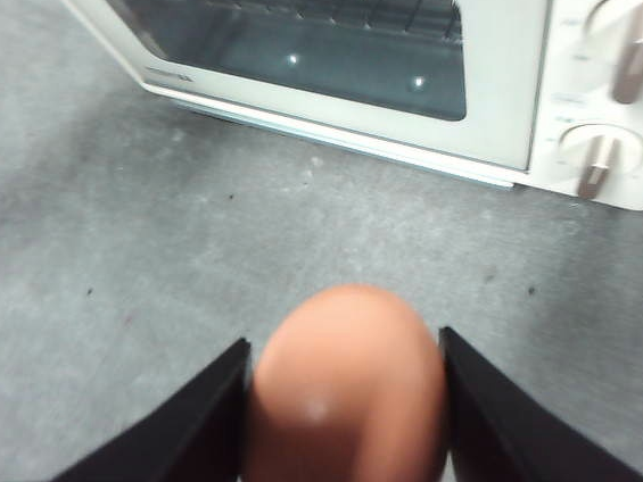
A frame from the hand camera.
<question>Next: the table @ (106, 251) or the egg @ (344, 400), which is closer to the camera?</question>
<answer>In the comparison between the table @ (106, 251) and the egg @ (344, 400), the closer to the camera is the egg.</answer>
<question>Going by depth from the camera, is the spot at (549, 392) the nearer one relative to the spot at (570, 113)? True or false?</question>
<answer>false</answer>
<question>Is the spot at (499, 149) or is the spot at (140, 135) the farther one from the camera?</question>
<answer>Between the spot at (499, 149) and the spot at (140, 135), the object deeper in the scene is the spot at (140, 135).</answer>
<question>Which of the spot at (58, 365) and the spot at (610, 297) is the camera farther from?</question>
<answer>Of the pair the spot at (58, 365) and the spot at (610, 297), the one farther out is the spot at (58, 365).</answer>
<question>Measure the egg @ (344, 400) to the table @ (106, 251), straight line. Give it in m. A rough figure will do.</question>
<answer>Measured in 3D, the distance from the egg @ (344, 400) to the table @ (106, 251) is 0.34 m.</answer>
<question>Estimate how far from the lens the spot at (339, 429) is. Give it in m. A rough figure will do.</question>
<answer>Measured from the camera, the spot at (339, 429) is 0.09 m away.</answer>
